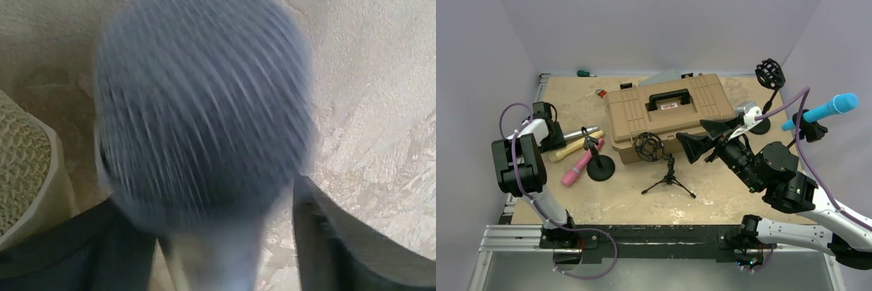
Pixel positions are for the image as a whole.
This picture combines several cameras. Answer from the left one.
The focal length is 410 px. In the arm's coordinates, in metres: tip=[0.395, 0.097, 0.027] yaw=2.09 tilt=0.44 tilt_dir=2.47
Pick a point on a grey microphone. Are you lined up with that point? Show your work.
Grey microphone: at (206, 103)
Going straight down, the gripper lands at: (226, 181)
Gap right in the image ≈ -0.012 m
Gap up in the image ≈ 0.050 m
Image right, in the arm's axes = (cos(yaw), sin(yaw)) = (cos(2.09), sin(2.09)) = (-0.496, 0.868)
Image up, in the arm's axes = (-sin(yaw), cos(yaw)) = (-0.868, -0.496)
Move = gap right · image right + gap up · image up = -0.012 · (-0.496, 0.868) + 0.050 · (-0.868, -0.496) = (-0.037, -0.035) m
New position = tip + move = (0.395, 0.097) + (-0.037, -0.035) = (0.358, 0.062) m
Length of the move = √((-0.037)² + (-0.035)²) = 0.051 m
Lined up (within 0.02 m)? 0.051 ≥ 0.02, so no
